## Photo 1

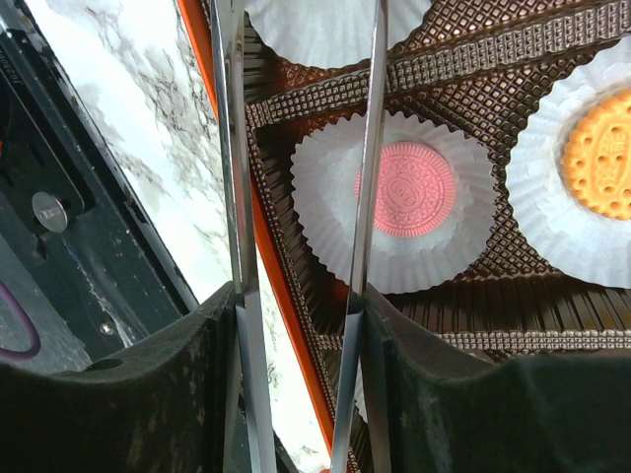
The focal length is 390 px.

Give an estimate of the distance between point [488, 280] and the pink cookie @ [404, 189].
2.3 inches
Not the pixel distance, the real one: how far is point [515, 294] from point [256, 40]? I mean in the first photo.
5.9 inches
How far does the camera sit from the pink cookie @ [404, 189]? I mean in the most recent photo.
6.8 inches
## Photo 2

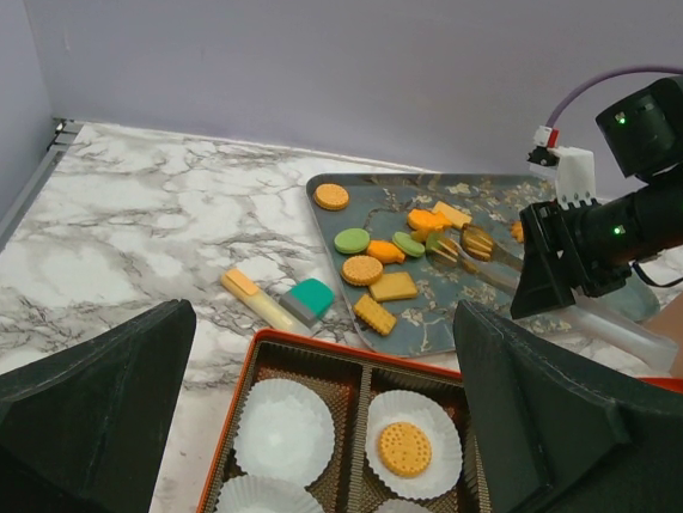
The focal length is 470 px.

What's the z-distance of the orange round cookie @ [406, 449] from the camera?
16.3 inches
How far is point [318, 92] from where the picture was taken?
26.8 inches
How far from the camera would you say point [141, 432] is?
4.3 inches
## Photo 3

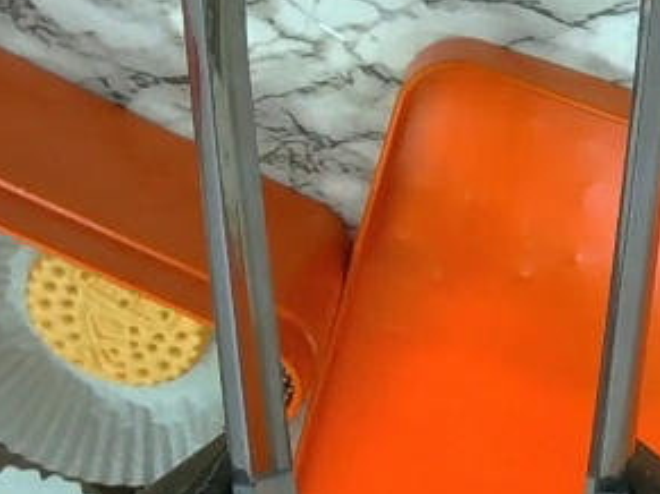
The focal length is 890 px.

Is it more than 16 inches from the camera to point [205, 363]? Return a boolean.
false
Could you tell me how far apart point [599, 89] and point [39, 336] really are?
6.6 inches
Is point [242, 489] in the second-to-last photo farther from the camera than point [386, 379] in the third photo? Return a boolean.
true
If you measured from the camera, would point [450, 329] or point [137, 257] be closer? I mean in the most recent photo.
point [137, 257]
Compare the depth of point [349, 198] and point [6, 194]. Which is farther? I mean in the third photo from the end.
point [6, 194]
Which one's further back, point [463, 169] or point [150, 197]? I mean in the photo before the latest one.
point [463, 169]
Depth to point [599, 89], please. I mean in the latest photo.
8.1 inches
